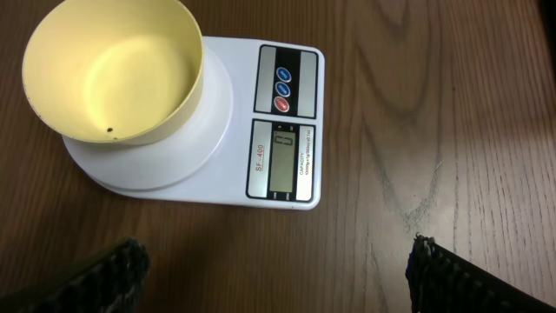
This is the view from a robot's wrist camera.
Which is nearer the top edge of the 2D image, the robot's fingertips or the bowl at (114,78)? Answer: the bowl at (114,78)
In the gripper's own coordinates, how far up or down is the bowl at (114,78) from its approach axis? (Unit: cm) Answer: 2.9 cm up
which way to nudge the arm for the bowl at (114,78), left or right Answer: left
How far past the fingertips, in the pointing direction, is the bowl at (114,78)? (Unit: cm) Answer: approx. 16.0 cm
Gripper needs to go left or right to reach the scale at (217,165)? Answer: left
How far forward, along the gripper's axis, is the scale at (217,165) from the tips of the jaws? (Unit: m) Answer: approx. 0.136 m
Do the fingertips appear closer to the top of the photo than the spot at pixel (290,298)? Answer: yes
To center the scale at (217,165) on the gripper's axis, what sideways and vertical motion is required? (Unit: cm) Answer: 5.1 cm to the left; 3.7 cm down
